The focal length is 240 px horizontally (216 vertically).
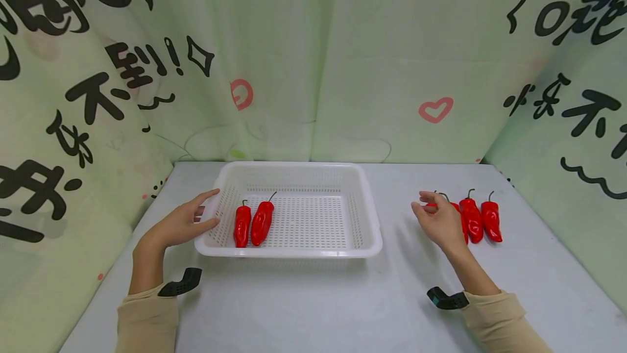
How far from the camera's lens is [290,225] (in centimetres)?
58.2

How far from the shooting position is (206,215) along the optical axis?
1.606 ft

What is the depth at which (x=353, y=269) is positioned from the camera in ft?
1.667

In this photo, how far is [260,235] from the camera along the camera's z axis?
52.7cm

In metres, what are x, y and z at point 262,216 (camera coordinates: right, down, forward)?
(-0.100, 0.104, 0.558)

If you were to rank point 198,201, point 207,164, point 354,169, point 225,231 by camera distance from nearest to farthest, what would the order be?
point 198,201 → point 225,231 → point 354,169 → point 207,164

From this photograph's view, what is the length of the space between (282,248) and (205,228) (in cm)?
17.6

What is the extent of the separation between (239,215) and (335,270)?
255 mm

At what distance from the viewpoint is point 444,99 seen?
60.6 cm

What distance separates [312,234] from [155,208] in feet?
1.374

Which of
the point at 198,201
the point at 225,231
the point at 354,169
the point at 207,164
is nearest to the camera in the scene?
the point at 198,201

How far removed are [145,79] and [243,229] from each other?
0.466 m

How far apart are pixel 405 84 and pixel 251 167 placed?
1.461 feet

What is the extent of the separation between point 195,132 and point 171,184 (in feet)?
0.583

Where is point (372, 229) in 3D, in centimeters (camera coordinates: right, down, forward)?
(13.1, 11.5, 46.6)

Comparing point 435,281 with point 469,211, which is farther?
point 469,211

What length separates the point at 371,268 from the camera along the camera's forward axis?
50.9cm

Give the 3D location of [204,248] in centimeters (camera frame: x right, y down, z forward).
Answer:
(-18.4, 14.6, 43.4)

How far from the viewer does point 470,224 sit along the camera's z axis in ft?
1.860

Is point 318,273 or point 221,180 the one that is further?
point 221,180

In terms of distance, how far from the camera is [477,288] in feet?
1.242

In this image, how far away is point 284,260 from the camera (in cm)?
51.0

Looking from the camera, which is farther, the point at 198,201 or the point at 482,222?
the point at 482,222
